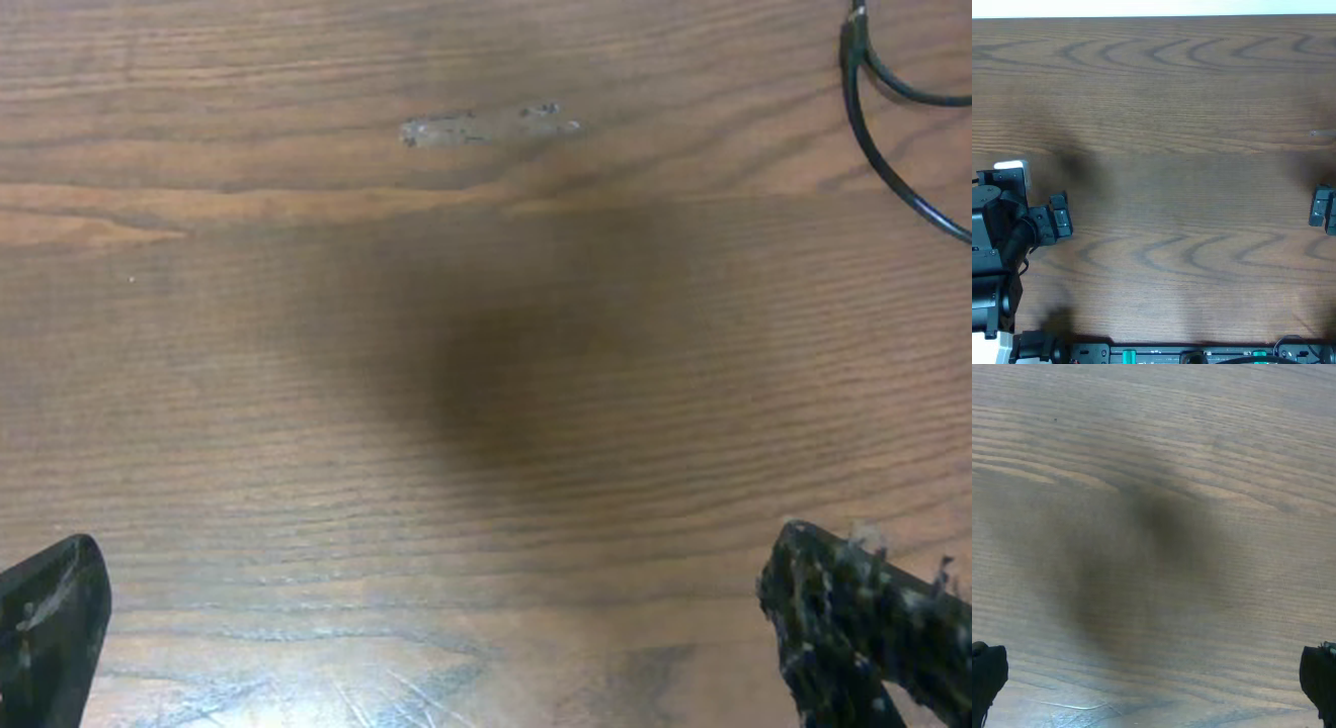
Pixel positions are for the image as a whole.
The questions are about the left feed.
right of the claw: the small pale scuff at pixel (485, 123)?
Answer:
Yes.
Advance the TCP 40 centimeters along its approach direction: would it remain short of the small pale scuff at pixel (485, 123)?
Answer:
No.
